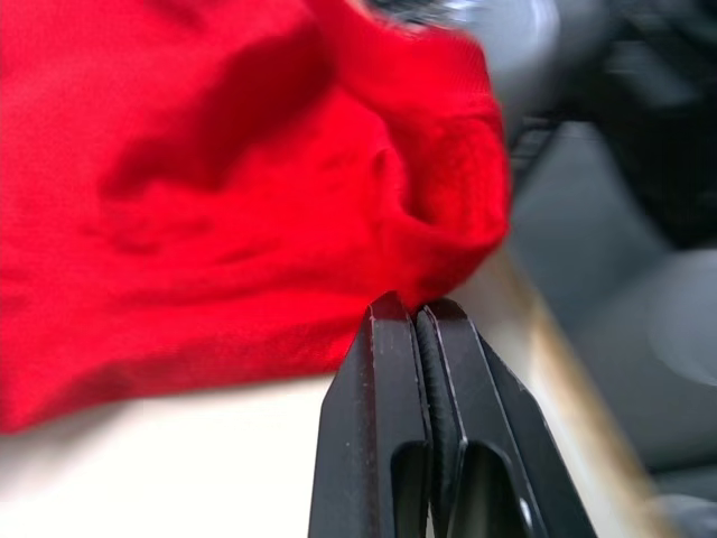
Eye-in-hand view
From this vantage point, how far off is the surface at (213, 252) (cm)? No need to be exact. approximately 11 cm
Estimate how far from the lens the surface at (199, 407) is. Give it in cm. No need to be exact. approximately 10 cm
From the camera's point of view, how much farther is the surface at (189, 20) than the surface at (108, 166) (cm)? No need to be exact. approximately 4 cm
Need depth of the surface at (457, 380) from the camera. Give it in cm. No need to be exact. approximately 6 cm
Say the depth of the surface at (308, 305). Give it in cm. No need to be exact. approximately 10 cm
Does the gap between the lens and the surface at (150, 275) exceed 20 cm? no
